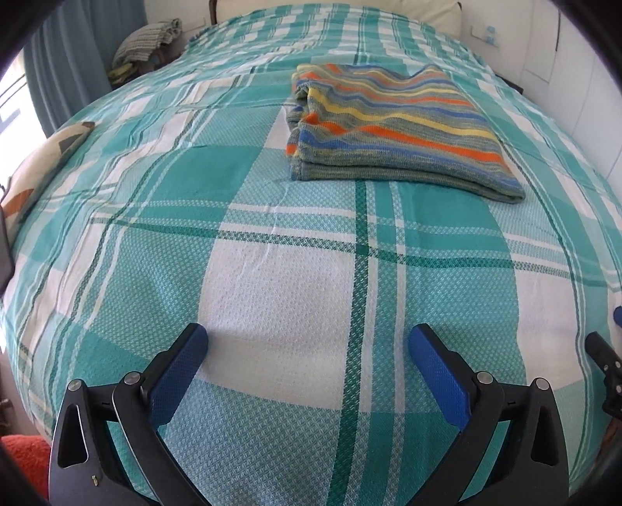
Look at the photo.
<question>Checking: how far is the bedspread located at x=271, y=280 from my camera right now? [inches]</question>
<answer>Its depth is about 4.1 in.</answer>
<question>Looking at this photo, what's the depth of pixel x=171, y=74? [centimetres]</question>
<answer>Estimated at 51.8 cm.</answer>
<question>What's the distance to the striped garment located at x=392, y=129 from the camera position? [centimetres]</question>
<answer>Approximately 15.1 cm.</answer>
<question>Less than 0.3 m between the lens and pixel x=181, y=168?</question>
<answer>yes</answer>
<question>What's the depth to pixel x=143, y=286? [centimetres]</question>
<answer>Its depth is about 10.5 cm.</answer>
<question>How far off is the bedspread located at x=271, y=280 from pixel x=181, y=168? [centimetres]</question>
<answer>Just about 12.8 cm.</answer>
